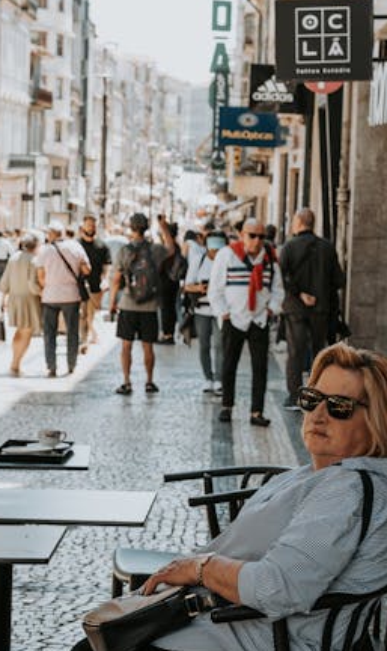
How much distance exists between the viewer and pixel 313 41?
13.0m

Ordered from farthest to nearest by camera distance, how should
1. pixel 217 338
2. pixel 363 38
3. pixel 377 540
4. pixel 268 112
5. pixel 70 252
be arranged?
pixel 268 112 → pixel 217 338 → pixel 70 252 → pixel 363 38 → pixel 377 540

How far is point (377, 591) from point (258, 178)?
4596 centimetres

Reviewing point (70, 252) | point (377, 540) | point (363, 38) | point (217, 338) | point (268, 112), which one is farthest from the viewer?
point (268, 112)

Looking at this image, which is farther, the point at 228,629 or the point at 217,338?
the point at 217,338

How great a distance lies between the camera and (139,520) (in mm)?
4661

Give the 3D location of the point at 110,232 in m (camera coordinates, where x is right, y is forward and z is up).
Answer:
(-1.70, 34.02, 1.90)

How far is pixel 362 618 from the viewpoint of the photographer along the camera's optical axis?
4046 mm

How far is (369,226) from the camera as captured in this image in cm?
1687

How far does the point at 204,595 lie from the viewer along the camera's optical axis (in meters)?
4.05

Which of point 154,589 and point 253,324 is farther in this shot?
point 253,324

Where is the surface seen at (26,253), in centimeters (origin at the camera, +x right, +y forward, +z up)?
(-172, 1705, 74)

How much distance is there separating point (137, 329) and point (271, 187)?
2726 centimetres

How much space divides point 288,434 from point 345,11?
3.34 meters

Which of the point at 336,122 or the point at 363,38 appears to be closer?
the point at 363,38

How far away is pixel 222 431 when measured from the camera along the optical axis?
513 inches

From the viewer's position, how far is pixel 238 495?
5.17 metres

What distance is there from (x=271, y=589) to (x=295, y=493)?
0.38m

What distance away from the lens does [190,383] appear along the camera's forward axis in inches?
658

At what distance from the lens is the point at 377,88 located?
14.6 meters

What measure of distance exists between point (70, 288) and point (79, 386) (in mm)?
1245

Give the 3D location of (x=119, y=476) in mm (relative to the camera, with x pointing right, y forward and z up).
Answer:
(-467, 10481, -958)

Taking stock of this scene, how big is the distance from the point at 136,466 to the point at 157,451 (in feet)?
2.62
